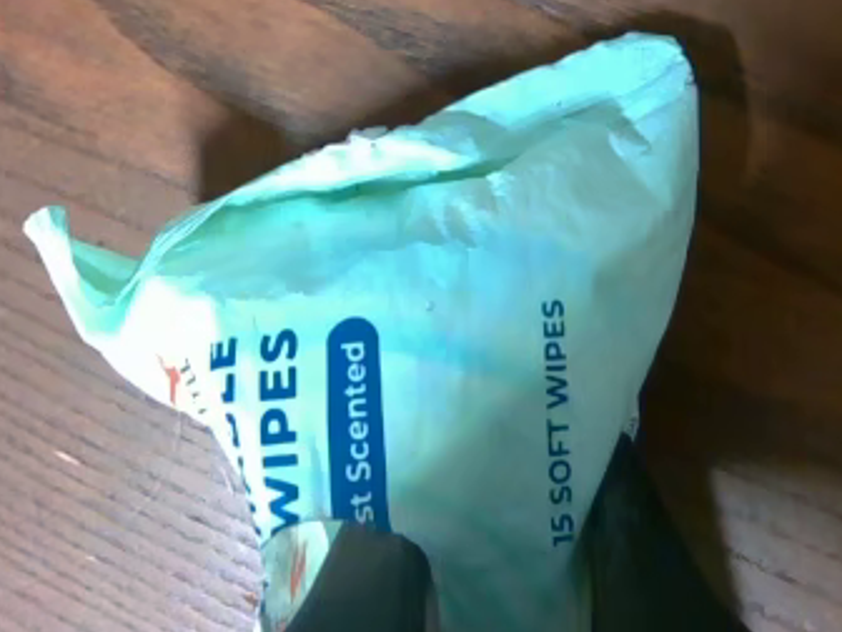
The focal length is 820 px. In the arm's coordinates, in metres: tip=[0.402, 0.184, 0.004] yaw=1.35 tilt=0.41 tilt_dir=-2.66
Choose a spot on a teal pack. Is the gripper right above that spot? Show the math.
Teal pack: pixel (394, 312)
Where the gripper would land: (476, 515)
Offset right in the image ≈ -0.005 m
Offset up in the image ≈ 0.027 m
Image right, in the arm's axes = (cos(yaw), sin(yaw)) = (cos(1.35), sin(1.35)) = (0.219, 0.976)
Image up, in the arm's axes = (-sin(yaw), cos(yaw)) = (-0.976, 0.219)
Move = offset right × image right + offset up × image up = -0.005 × (0.219, 0.976) + 0.027 × (-0.976, 0.219) = (-0.027, 0.001) m
New position = tip + move = (0.402, 0.184) + (-0.027, 0.001) = (0.375, 0.185) m
Distance to move = √((-0.027)² + 0.001²) = 0.027 m
Lined up (within 0.02 m)? 0.027 ≥ 0.02, so no
